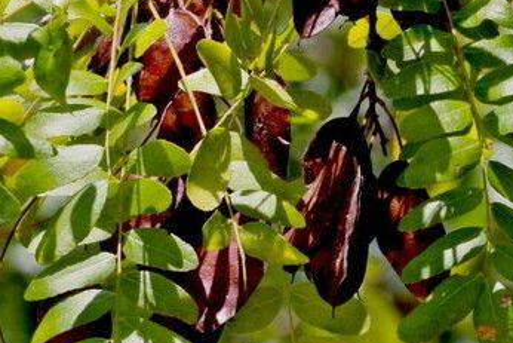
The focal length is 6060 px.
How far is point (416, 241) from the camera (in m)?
1.426
